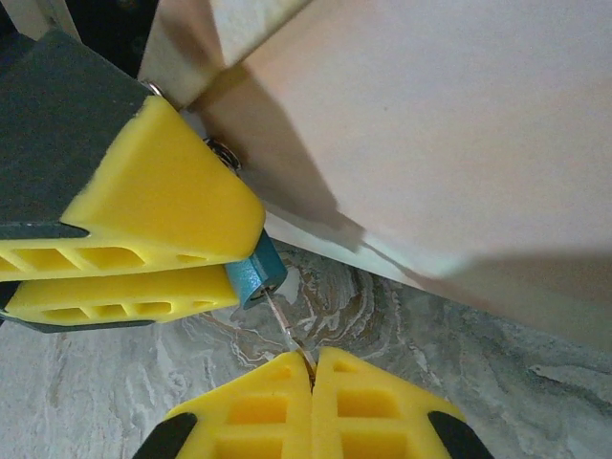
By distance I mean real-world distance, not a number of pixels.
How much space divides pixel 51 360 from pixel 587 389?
0.975ft

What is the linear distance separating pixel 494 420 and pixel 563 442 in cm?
1.7

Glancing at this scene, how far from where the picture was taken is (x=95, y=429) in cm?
19.2

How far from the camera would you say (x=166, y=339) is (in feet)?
0.674

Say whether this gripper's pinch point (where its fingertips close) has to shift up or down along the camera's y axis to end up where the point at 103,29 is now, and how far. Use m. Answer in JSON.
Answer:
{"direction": "up", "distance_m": 0.094}

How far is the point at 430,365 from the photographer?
128 mm

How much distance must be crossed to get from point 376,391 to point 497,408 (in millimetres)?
63

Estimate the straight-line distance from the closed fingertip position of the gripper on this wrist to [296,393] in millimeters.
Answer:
23

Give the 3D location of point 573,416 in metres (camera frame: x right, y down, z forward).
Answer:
(0.073, 0.051, 0.101)

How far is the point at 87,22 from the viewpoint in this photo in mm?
104

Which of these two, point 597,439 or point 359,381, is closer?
point 359,381

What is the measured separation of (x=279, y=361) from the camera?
8.4cm

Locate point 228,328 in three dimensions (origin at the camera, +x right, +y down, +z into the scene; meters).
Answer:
(-0.040, 0.050, 0.188)

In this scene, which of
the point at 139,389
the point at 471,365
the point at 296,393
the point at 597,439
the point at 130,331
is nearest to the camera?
the point at 296,393

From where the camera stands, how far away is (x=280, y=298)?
0.596ft

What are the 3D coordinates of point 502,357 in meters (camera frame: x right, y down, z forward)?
(0.062, 0.041, 0.119)

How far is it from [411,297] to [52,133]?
0.419ft

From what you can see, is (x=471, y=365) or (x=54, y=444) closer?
(x=471, y=365)

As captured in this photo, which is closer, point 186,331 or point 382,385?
point 382,385

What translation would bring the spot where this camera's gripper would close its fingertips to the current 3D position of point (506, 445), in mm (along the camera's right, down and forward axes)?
(55, 26, 11)

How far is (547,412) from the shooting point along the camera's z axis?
0.343 feet

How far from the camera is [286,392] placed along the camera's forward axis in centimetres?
7.2

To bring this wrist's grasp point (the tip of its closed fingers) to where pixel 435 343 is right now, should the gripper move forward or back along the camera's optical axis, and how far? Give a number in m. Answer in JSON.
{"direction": "forward", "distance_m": 0.038}

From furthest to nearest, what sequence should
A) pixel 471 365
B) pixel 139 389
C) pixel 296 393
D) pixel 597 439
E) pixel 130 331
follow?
1. pixel 130 331
2. pixel 139 389
3. pixel 471 365
4. pixel 597 439
5. pixel 296 393

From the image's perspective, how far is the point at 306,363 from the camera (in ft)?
0.276
